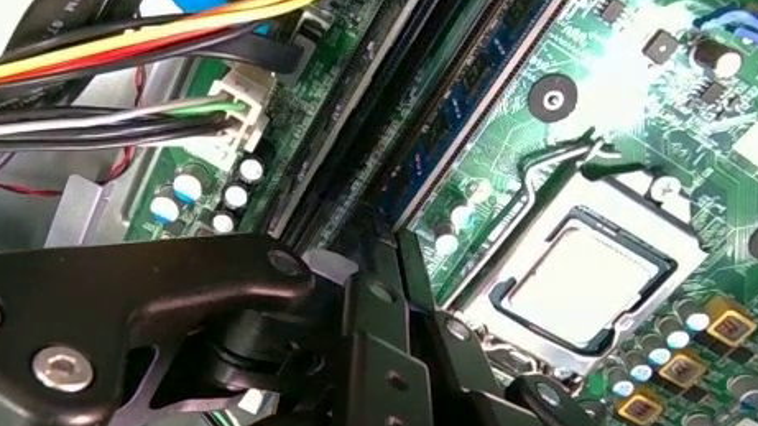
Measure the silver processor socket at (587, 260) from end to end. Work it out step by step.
Real size ≈ 6.0 cm
Opposite edges: (532, 354), (641, 171)
Size in the image = √((641 - 532)² + (354 - 171)²) = 213 px
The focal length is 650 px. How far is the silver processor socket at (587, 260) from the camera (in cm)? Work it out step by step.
Distance = focal length × real size / size in the image = 650 × 6.0 / 213 = 18.3 cm
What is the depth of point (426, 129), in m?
0.16
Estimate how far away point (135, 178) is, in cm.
19.0
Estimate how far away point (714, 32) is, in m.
0.15
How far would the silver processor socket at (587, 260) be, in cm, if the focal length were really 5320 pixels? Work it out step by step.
Distance = focal length × real size / size in the image = 5320 × 6.0 / 213 = 149.9 cm
